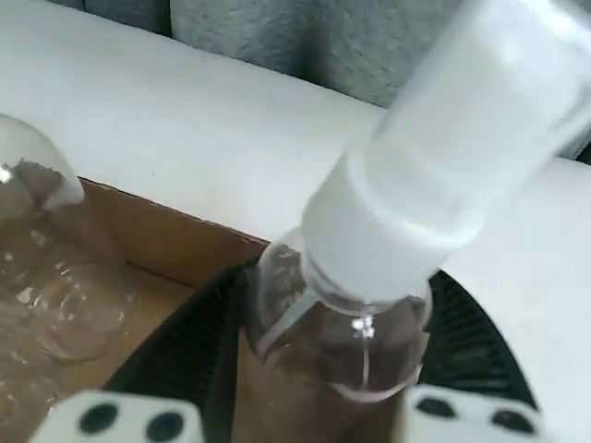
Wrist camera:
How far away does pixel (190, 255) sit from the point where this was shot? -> 14.7 cm
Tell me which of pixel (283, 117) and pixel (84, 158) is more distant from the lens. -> pixel (283, 117)
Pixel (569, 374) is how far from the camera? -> 16.8 cm
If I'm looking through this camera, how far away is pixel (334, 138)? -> 21.4 cm
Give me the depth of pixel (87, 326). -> 14.6 cm
